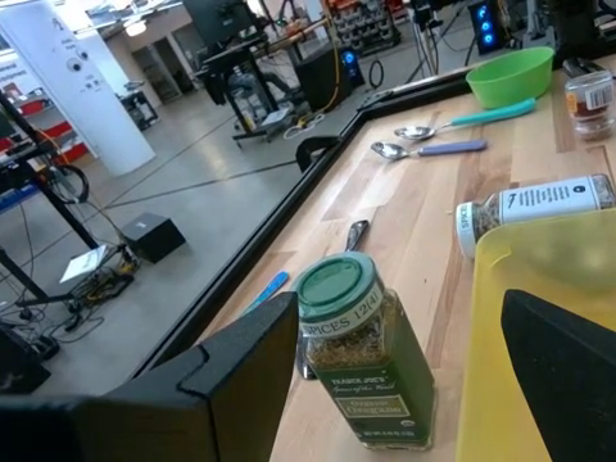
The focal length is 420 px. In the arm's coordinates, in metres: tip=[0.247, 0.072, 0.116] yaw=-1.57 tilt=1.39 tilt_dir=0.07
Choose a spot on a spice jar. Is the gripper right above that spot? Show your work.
Spice jar: at (588, 89)
Spot straight below the gripper: below the picture
Gap right in the picture ≈ 0.187 m
Gap up in the picture ≈ 0.324 m
Picture right, in the arm's axes = (cos(yaw), sin(yaw)) = (cos(-1.57), sin(-1.57)) = (0.001, -1.000)
Picture up, in the arm's axes = (-sin(yaw), cos(yaw)) = (1.000, 0.001)
Move = gap right * picture right + gap up * picture up = 0.187 * (0.001, -1.000) + 0.324 * (1.000, 0.001) = (0.324, -0.187) m
New position = tip + move = (0.247, 0.072) + (0.324, -0.187) = (0.571, -0.115) m
Distance to move = sqrt(0.324^2 + (-0.187)^2) = 0.374 m
Lined up (within 0.02 m)? 0.374 >= 0.02, so no
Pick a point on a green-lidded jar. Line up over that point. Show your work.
Green-lidded jar: at (363, 352)
Spot straight below the gripper: below the picture
Gap right in the picture ≈ -0.036 m
Gap up in the picture ≈ 0.053 m
Picture right, in the arm's axes = (cos(yaw), sin(yaw)) = (cos(-1.57), sin(-1.57)) = (0.001, -1.000)
Picture up, in the arm's axes = (-sin(yaw), cos(yaw)) = (1.000, 0.001)
Move = gap right * picture right + gap up * picture up = -0.036 * (0.001, -1.000) + 0.053 * (1.000, 0.001) = (0.053, 0.036) m
New position = tip + move = (0.247, 0.072) + (0.053, 0.036) = (0.300, 0.108) m
Distance to move = sqrt(0.053^2 + 0.036^2) = 0.064 m
Lined up before moving (within 0.02 m)? 0.064 >= 0.02, so no
